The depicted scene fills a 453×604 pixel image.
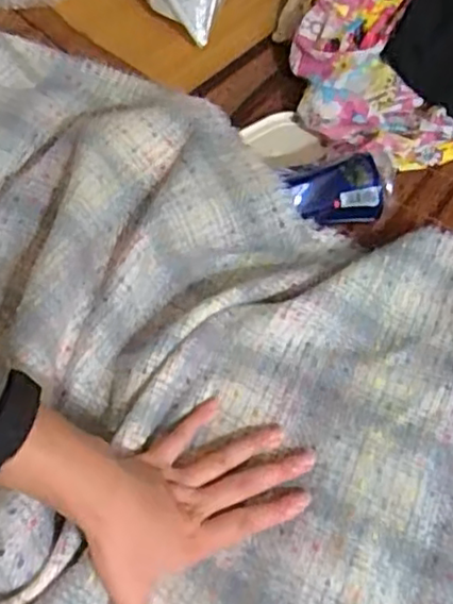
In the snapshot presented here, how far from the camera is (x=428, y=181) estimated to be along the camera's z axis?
27.52 inches

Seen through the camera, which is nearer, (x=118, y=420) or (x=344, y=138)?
(x=118, y=420)

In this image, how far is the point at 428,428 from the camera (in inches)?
21.82

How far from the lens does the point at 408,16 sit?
735mm

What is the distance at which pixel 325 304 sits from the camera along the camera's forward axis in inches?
23.15

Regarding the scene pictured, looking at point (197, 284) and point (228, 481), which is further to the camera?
point (197, 284)

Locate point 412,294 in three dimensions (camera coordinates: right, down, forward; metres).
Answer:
(0.163, -0.008, 0.613)

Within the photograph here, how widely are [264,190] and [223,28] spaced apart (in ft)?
1.031

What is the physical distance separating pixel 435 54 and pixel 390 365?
370 mm

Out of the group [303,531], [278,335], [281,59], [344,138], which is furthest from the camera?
[281,59]

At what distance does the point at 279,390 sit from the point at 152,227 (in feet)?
0.562

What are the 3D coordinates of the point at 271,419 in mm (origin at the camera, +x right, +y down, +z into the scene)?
(36, 91, 571)

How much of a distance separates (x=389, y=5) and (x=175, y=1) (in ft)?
0.766

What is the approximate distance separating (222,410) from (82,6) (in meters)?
0.541

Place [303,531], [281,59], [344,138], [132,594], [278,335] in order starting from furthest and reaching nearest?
1. [281,59]
2. [344,138]
3. [278,335]
4. [303,531]
5. [132,594]

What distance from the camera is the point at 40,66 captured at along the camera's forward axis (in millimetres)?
740

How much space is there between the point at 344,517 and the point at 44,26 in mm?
592

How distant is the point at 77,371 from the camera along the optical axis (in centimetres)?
57.4

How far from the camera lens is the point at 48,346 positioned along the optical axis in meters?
0.551

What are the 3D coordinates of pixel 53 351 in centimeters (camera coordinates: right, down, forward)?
(-13.3, 3.6, 56.1)

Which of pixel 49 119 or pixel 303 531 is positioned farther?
pixel 49 119

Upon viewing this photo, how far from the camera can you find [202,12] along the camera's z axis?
72.7 centimetres

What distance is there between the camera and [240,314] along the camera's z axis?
60.1 cm
